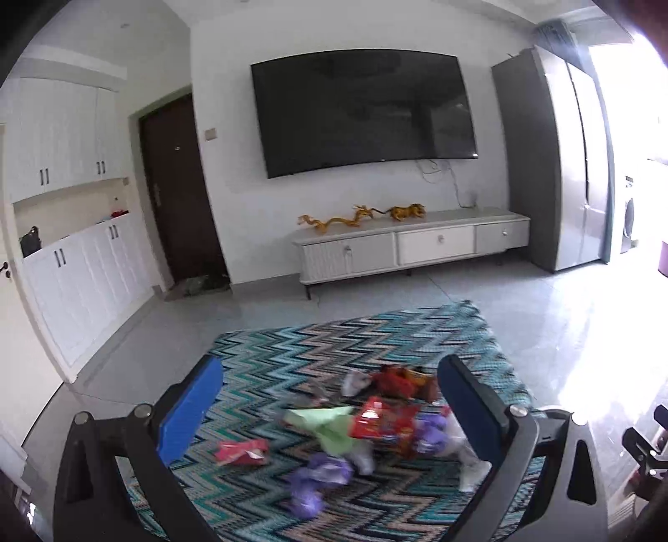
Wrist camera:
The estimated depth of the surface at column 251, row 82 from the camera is 133.1cm.
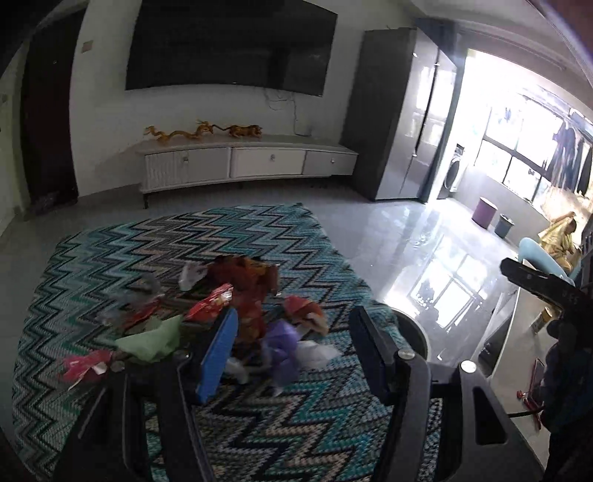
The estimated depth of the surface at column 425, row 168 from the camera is 208.1cm.
